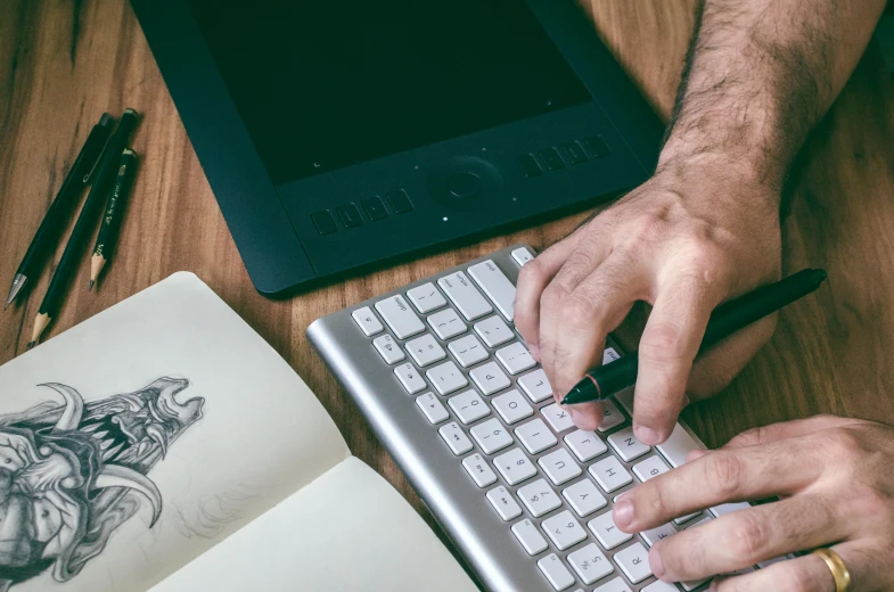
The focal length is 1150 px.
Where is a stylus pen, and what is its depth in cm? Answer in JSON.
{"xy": [714, 333], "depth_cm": 53.0}
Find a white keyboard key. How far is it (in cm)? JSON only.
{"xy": [494, 286], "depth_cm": 55.9}
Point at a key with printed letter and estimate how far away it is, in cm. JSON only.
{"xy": [465, 296], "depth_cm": 55.2}
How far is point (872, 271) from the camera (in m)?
0.598
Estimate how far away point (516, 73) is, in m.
0.651
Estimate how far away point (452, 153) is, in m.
0.615
